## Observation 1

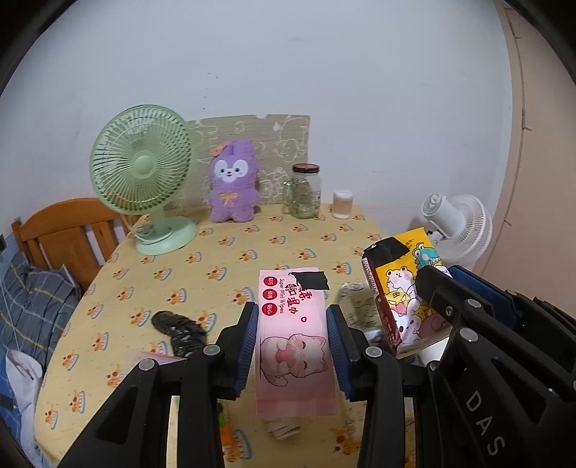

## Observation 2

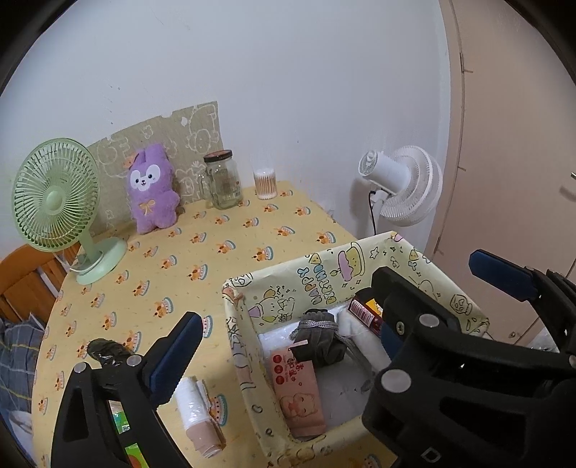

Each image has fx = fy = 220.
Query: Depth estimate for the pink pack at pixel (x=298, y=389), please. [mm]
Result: 170
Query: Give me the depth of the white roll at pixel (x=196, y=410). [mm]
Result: 163
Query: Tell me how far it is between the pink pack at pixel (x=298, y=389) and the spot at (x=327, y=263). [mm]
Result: 123
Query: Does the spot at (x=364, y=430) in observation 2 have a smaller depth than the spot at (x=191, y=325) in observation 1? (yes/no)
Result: Yes
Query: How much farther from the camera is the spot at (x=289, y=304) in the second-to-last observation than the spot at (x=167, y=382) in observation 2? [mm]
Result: 53
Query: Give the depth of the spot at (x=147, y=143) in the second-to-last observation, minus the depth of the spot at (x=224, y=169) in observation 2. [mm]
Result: -184
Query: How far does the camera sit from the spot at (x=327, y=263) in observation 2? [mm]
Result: 217
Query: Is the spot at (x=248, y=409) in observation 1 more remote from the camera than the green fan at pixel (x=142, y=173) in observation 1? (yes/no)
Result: No
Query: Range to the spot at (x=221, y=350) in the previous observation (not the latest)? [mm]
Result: 75
